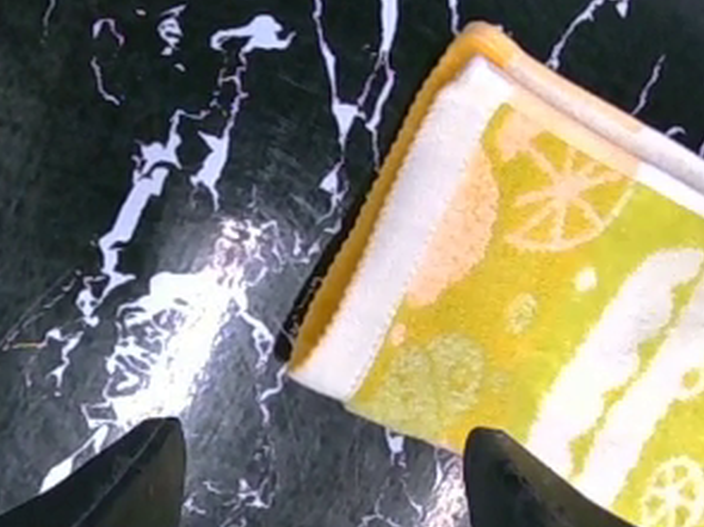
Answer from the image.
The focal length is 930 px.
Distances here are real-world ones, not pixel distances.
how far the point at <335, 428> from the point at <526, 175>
About 10.1 cm.

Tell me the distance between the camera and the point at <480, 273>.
About 29.5 cm.

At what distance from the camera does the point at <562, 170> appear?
About 30.1 cm.

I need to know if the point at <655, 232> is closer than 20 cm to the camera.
Nope.

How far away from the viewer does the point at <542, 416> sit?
About 31.6 cm.

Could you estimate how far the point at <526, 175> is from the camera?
About 29.6 cm.

